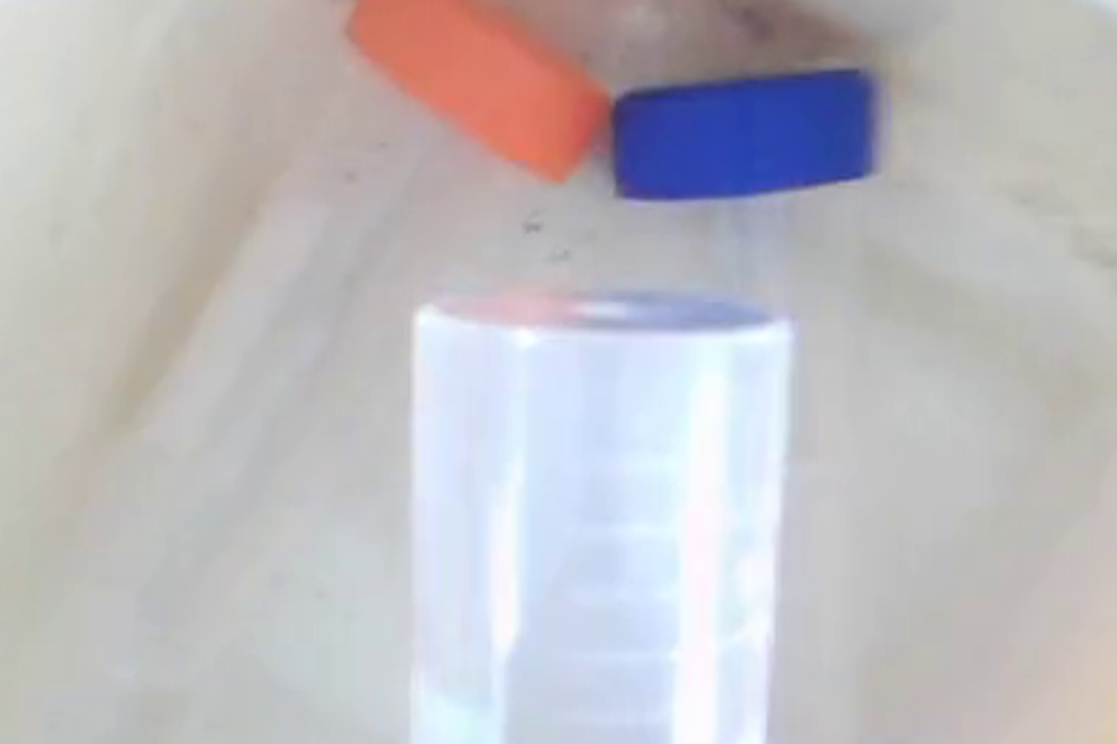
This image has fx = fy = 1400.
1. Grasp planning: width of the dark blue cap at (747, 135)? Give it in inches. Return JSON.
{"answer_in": 0.6}
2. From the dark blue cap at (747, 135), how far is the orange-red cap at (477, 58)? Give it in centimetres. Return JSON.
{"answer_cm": 3.4}
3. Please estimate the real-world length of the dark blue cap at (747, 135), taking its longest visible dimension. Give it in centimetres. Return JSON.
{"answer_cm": 3.4}
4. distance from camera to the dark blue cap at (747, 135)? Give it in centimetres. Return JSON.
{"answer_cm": 17.2}
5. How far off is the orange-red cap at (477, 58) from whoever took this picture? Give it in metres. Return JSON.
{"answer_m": 0.167}
